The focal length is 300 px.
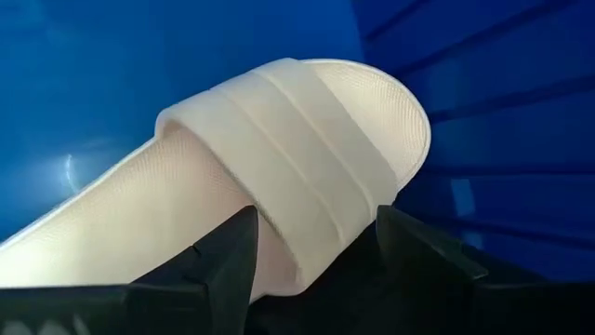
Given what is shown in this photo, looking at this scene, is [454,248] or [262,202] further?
[262,202]

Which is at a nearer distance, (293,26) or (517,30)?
(517,30)

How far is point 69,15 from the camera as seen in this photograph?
15.9 centimetres

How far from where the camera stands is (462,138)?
16.0cm

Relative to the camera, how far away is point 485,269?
63 mm

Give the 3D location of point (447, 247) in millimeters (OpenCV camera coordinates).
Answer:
(37, 20, 73)

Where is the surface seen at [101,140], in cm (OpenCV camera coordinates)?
(-10.4, -1.4, 16.2)

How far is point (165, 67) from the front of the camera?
17.5 centimetres

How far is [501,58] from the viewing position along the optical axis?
132 millimetres

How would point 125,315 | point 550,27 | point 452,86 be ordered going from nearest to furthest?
point 125,315 < point 550,27 < point 452,86

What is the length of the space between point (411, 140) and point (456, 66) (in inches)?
1.68

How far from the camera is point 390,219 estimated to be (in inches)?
3.77

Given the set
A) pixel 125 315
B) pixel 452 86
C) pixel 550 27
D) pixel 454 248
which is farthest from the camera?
pixel 452 86

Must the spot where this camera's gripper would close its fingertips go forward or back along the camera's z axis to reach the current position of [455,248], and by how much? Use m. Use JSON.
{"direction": "back", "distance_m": 0.036}

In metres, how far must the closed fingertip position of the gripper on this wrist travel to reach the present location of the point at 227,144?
0.046

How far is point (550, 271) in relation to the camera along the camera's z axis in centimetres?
13.5

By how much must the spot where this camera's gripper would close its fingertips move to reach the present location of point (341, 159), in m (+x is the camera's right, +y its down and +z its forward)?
(0.010, -0.022, 0.028)

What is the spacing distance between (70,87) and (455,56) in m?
0.200

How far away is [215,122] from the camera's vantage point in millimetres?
118

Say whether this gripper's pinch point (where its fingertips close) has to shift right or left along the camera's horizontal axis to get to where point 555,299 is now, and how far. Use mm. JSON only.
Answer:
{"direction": "right", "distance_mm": 27}

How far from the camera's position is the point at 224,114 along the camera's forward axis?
0.120 m

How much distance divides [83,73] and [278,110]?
0.114 m

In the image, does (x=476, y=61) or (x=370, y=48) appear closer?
(x=476, y=61)

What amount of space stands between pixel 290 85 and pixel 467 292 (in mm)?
104

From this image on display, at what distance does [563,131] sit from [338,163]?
89 millimetres

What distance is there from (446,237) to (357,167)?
6.4cm

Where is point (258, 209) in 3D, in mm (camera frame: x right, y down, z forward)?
(-14, 17, 118)
